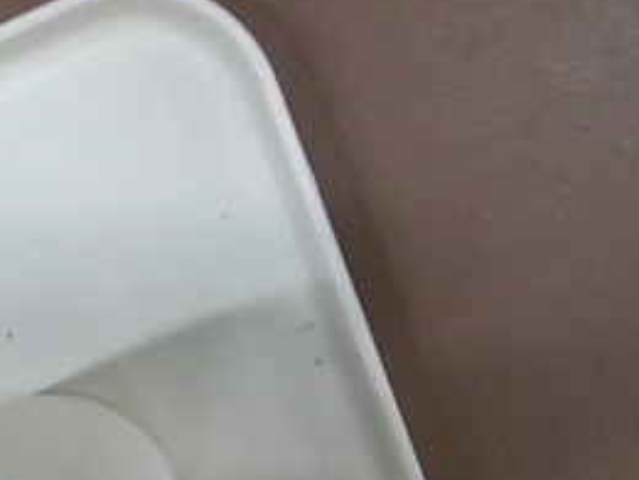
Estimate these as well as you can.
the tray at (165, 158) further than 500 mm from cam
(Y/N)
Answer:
N.
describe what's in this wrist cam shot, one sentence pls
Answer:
A blurry close-up of the rounded corner of a white, raised-rim tray-like object with a few dark specks, lying on a brown surface, with a pale curved shape at the bottom left.
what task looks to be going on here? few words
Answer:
Unclear, no action visible
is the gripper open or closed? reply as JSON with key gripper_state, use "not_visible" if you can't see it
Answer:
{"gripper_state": "not_visible"}
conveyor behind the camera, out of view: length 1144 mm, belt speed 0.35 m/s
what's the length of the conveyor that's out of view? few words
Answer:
1144 mm
